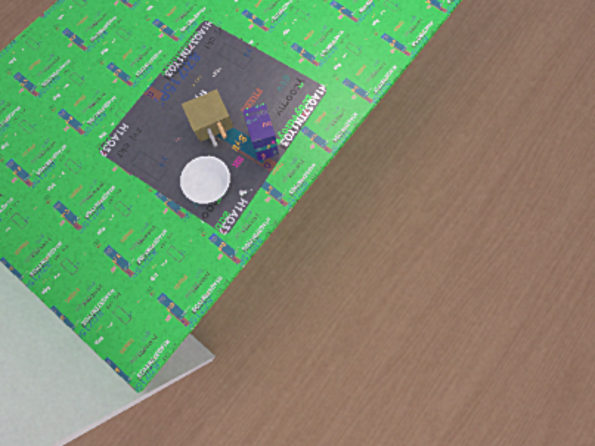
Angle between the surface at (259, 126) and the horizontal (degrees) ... 0
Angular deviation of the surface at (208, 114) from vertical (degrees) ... 89
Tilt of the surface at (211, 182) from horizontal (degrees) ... 2
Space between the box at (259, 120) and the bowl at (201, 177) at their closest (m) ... 0.074
